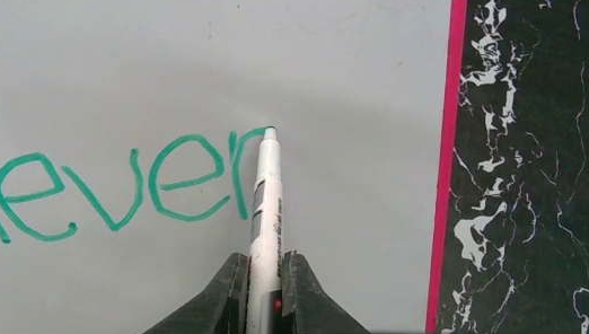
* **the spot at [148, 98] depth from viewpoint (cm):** 17
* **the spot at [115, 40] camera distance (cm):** 16
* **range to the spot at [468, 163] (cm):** 38
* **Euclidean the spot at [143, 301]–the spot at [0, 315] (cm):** 6
